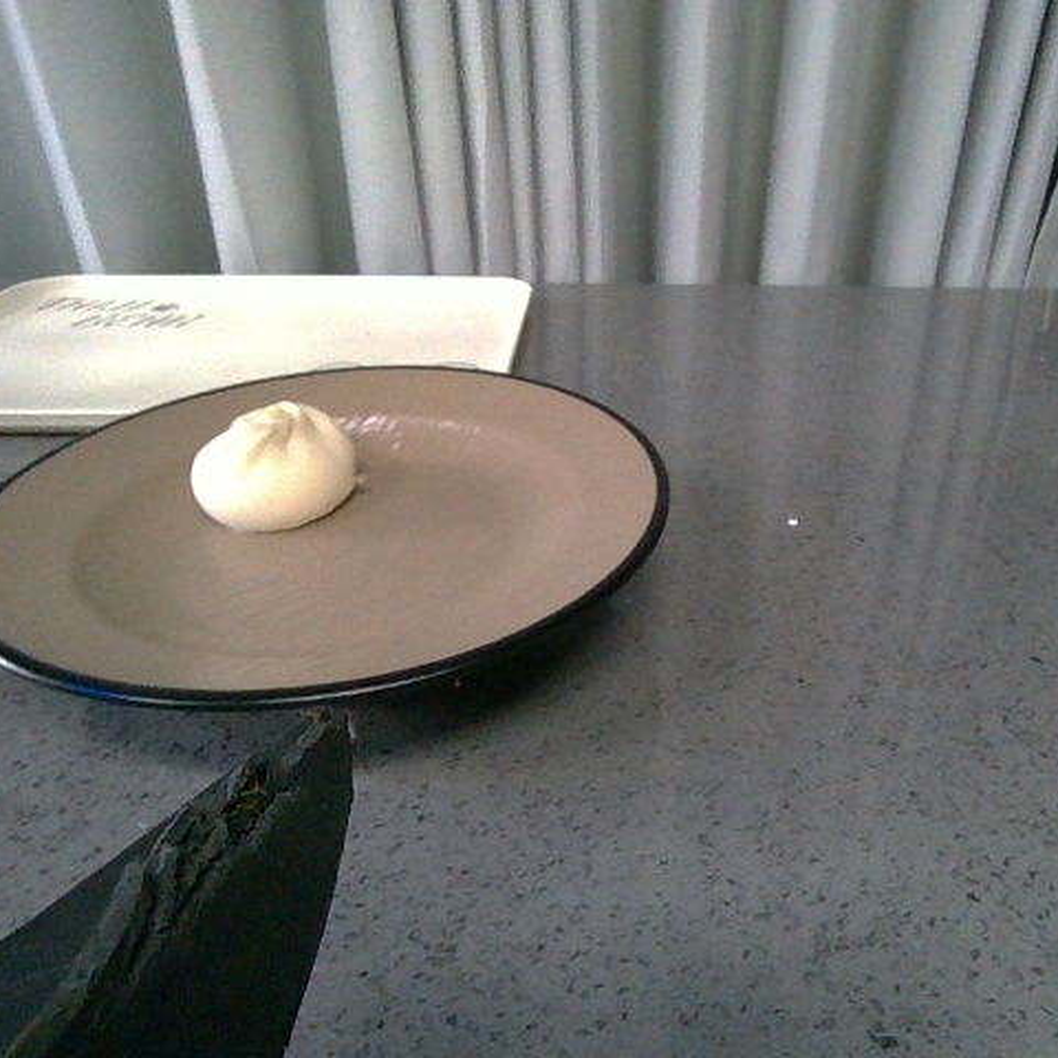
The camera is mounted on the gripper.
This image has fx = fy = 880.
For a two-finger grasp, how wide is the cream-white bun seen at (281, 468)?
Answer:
5.7cm.
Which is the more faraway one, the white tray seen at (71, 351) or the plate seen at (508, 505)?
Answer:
The white tray.
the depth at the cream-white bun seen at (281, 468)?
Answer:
30.4cm.
